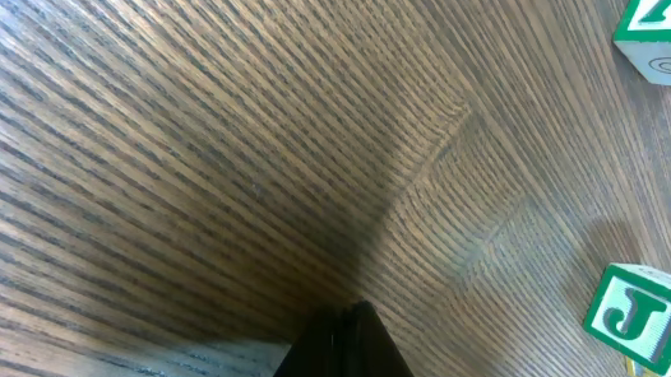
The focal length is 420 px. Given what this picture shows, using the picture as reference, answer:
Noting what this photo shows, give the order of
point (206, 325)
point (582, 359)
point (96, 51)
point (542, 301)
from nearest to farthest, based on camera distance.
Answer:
point (96, 51)
point (206, 325)
point (542, 301)
point (582, 359)

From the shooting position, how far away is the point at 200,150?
72 millimetres

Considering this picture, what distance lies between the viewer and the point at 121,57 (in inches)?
2.46

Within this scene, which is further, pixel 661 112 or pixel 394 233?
pixel 661 112

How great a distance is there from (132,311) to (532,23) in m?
0.110

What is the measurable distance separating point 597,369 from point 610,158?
107mm

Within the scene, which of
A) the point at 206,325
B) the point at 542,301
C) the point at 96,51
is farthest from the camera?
the point at 542,301

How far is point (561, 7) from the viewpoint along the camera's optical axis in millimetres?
104

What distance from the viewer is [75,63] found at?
0.060 m

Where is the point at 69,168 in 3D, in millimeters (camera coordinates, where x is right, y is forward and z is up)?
(-41, 64, 3)

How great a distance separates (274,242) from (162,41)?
0.139 ft

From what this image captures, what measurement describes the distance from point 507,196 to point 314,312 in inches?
2.48

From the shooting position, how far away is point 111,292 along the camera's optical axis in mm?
73

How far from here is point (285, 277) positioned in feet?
0.291

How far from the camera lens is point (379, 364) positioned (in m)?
0.065

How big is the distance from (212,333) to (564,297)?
12.7 cm

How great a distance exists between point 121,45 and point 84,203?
25mm

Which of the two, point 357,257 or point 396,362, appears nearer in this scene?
point 396,362

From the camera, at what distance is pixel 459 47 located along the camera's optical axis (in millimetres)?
92

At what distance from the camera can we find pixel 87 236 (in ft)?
0.223

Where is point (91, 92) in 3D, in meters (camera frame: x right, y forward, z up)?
(-0.037, 0.062, 0.014)

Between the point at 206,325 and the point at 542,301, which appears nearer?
the point at 206,325

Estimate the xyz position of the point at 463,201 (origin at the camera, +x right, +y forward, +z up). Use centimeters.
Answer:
(3.4, 10.8, -0.4)
